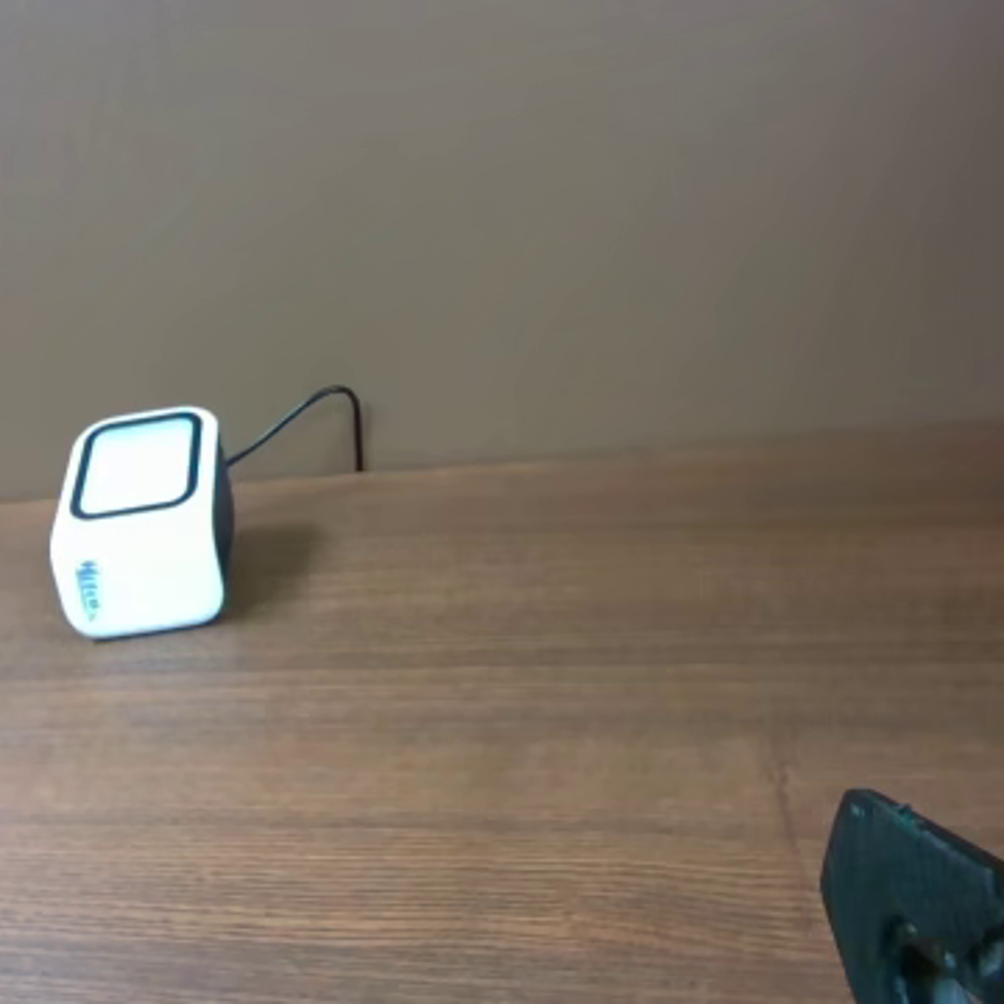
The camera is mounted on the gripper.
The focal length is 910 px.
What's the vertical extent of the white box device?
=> 86mm
